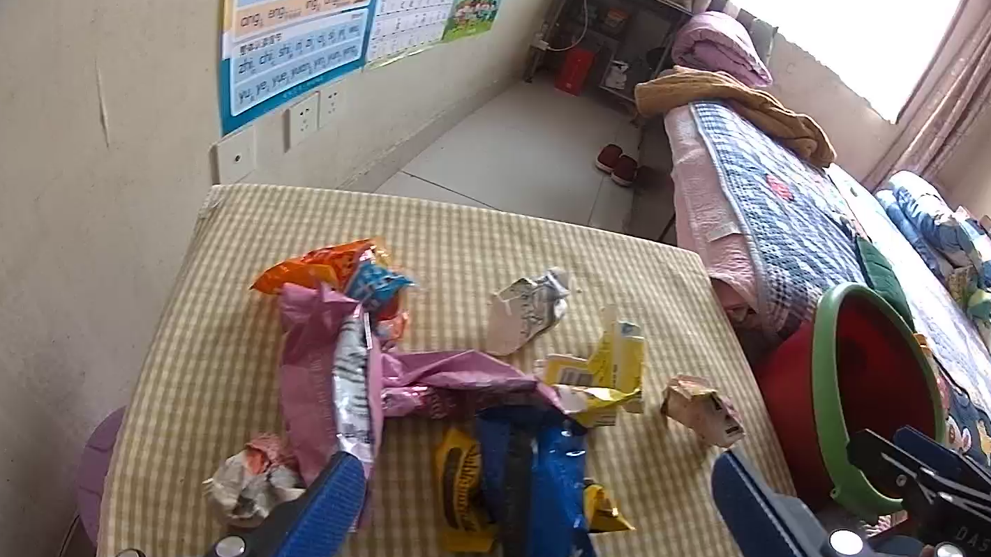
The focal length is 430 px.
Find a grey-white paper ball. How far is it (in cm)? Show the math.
Location: (530, 314)
Opposite edges: (510, 284), (539, 336)
Size in the image = sqrt((539 - 510)**2 + (336 - 284)**2) = 60 px
Real size ~ 4.4 cm
Depth = focal length * real size / size in the image = 430 * 4.4 / 60 = 31.5 cm
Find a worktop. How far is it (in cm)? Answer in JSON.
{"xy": [613, 270], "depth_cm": 43.7}
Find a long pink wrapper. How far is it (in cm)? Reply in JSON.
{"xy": [319, 384], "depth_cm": 20.5}
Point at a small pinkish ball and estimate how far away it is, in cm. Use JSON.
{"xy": [703, 408], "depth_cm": 31.3}
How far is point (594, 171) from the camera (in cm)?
156.4
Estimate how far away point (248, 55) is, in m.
0.41
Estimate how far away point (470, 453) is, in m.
0.23
